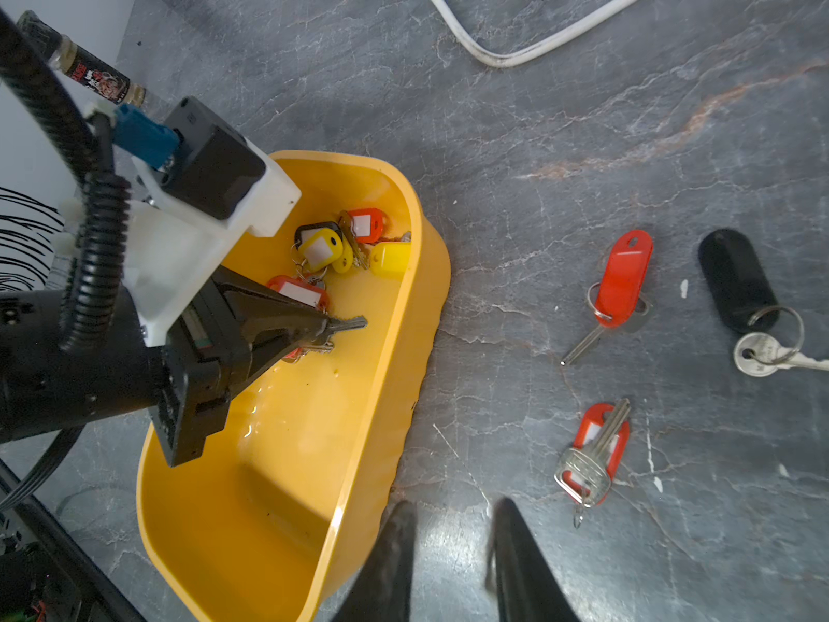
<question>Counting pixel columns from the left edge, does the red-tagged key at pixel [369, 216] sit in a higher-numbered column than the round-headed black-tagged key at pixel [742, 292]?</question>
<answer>no</answer>
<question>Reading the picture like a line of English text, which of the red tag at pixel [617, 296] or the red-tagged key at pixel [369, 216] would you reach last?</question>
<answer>the red tag</answer>
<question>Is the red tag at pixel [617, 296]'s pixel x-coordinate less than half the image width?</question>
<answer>no</answer>
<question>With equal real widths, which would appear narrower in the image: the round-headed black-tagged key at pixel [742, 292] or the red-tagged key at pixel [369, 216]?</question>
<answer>the red-tagged key</answer>
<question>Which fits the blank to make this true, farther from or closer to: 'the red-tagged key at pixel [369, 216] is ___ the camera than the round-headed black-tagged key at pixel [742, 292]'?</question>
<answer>farther from</answer>
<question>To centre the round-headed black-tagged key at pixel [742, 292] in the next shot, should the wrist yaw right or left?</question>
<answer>right</answer>
